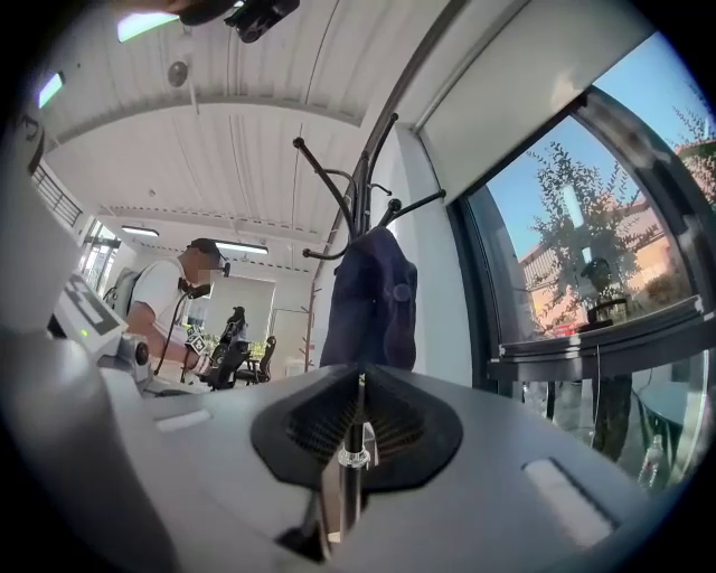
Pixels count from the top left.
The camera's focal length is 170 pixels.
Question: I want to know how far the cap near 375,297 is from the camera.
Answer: That's 19.6 centimetres.

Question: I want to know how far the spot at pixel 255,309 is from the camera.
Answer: That's 359.5 centimetres.

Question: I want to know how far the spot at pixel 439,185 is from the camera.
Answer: That's 76.3 centimetres.

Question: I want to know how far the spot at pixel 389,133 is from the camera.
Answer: That's 95.6 centimetres.

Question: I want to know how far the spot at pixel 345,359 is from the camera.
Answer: That's 18.2 centimetres.

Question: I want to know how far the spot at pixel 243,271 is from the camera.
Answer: That's 367.8 centimetres.

